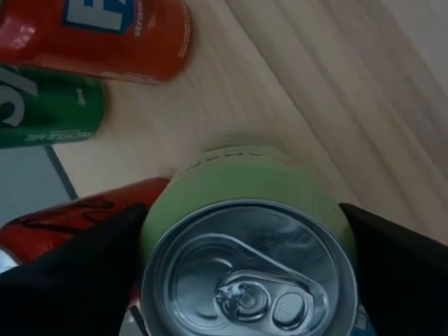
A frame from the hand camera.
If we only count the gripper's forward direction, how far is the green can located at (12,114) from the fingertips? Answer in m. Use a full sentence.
Projected onto the approach axis, the distance from the fingertips to the green can located at (12,114) comes to 0.078 meters.

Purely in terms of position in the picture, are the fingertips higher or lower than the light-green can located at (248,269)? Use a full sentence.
In the picture, the fingertips appear higher than the light-green can located at (248,269).

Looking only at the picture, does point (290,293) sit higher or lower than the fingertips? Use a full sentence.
Point (290,293) is lower in the picture.

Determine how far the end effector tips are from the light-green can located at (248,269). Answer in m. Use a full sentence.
The light-green can located at (248,269) is located 0.030 meters from the end effector's fingertips.

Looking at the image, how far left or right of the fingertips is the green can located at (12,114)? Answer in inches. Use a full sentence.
To be in line with the green can located at (12,114), the fingertips should slide 4.9 inches left.

